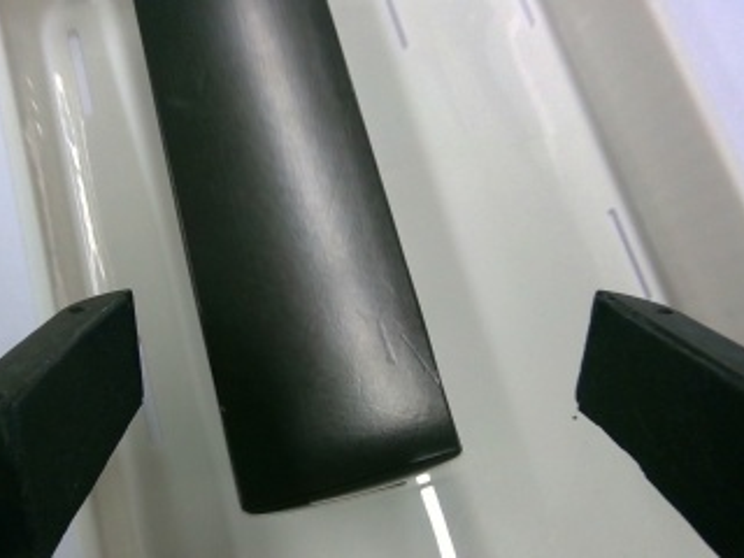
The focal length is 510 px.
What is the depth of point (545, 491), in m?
0.16
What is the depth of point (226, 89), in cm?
12.0
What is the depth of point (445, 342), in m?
0.17
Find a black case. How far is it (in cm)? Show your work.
Position in the image: (289, 233)
Endpoints: (190, 260), (388, 211)
Size in pixels = √((388 − 190)² + (260 − 211)²) = 204 px
Actual size ≈ 4.6 cm
Depth = focal length × actual size ÷ size in pixels = 510 × 4.6 ÷ 204 = 11.5 cm
